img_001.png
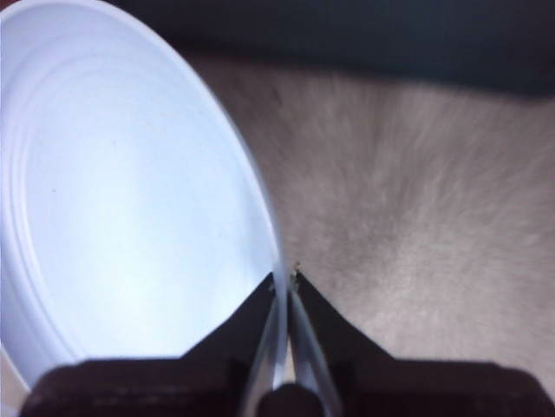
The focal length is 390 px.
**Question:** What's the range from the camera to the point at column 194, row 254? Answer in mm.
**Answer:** 163 millimetres

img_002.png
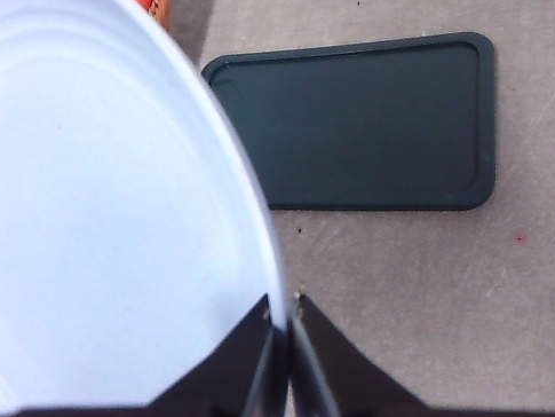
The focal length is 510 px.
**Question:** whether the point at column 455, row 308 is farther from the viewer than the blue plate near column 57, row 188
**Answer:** Yes

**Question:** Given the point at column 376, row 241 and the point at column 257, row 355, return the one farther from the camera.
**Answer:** The point at column 376, row 241

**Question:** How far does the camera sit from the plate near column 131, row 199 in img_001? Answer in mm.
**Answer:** 172 millimetres

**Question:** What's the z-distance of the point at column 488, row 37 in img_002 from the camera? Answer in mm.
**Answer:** 437 millimetres

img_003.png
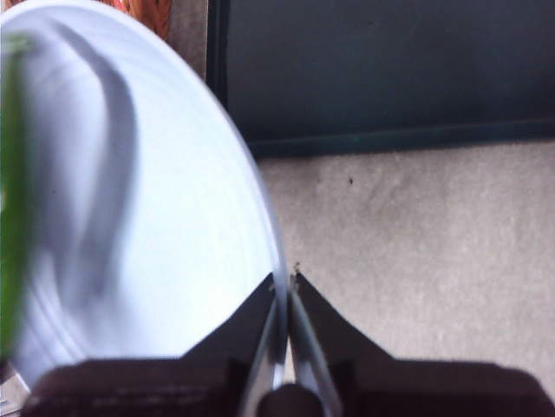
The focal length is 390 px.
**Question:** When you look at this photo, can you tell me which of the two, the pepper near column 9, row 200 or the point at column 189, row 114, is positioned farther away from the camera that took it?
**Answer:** The pepper near column 9, row 200

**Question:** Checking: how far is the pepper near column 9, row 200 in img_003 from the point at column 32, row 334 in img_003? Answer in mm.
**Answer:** 67 millimetres

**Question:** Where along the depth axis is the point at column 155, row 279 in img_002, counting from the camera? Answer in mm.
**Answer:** 168 millimetres

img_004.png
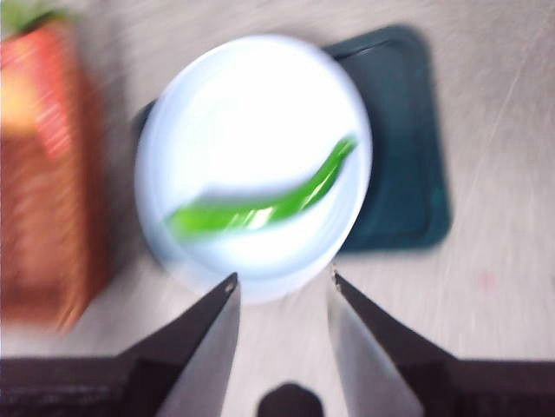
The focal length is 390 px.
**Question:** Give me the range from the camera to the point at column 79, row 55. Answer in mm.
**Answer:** 425 millimetres

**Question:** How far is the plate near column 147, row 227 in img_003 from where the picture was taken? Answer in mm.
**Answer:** 174 millimetres

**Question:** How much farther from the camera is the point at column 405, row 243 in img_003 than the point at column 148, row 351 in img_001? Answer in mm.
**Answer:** 56 millimetres

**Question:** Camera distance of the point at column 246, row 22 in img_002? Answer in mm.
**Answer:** 535 millimetres

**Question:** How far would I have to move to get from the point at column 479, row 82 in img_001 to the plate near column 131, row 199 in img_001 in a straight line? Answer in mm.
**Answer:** 168 millimetres

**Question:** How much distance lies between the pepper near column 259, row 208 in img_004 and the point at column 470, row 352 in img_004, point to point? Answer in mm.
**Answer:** 169 millimetres

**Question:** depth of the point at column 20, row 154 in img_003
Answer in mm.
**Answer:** 185 millimetres

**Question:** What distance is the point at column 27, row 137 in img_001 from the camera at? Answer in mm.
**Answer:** 182 millimetres

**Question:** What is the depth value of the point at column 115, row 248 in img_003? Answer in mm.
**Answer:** 186 millimetres

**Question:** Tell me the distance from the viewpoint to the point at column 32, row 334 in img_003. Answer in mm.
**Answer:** 195 millimetres

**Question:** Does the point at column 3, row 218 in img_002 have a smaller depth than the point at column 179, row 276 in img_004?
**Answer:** Yes

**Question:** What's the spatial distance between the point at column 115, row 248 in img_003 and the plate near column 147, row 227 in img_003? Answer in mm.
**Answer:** 25 millimetres

